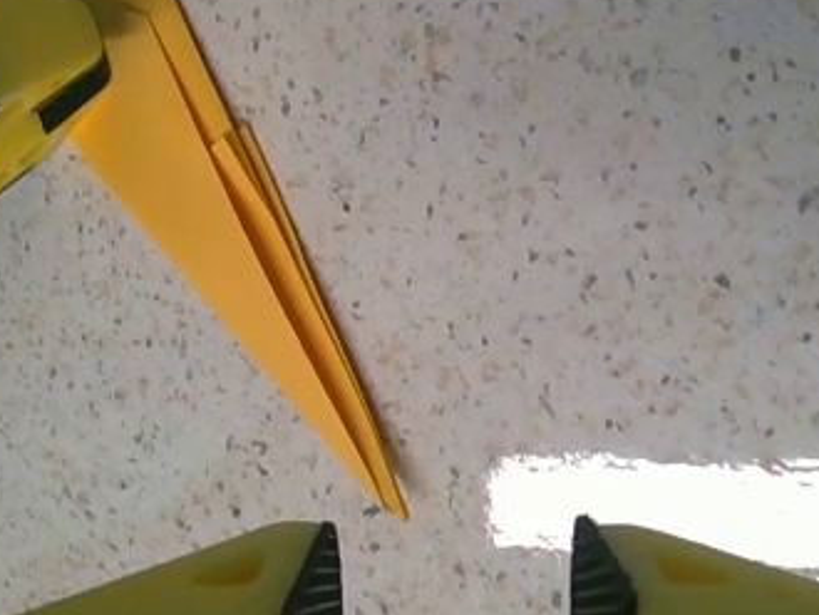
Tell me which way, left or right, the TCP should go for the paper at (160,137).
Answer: left
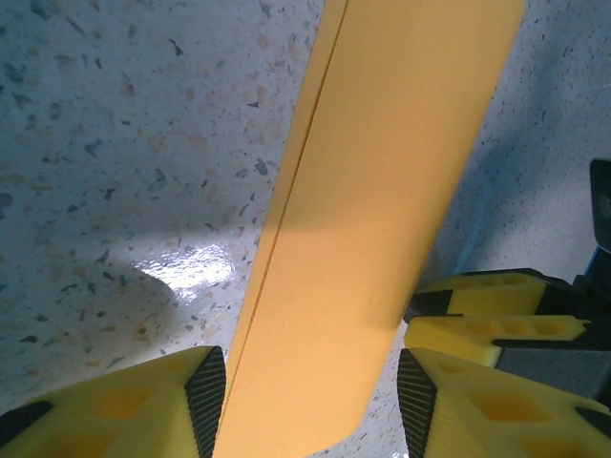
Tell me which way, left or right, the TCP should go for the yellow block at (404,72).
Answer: right
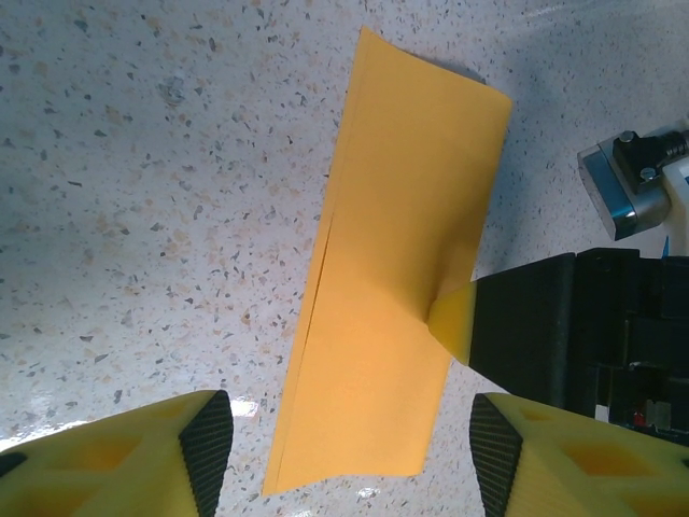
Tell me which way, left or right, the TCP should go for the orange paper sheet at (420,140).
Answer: right
